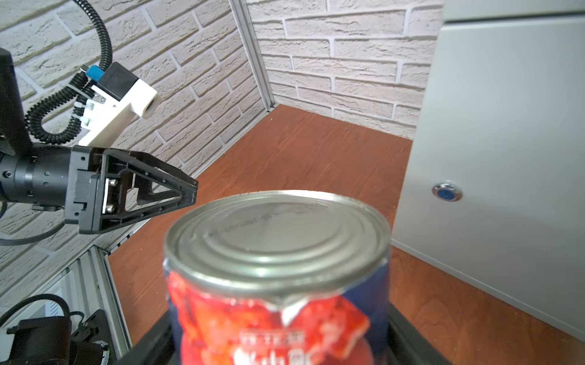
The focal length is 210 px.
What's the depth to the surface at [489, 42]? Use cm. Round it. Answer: 13 cm.
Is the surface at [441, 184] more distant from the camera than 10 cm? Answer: Yes.
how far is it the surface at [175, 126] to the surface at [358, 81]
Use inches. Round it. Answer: 21 in.
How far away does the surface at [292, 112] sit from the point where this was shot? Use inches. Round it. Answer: 29 in.
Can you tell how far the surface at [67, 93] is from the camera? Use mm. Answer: 198 mm.
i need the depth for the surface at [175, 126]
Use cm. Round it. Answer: 63 cm.
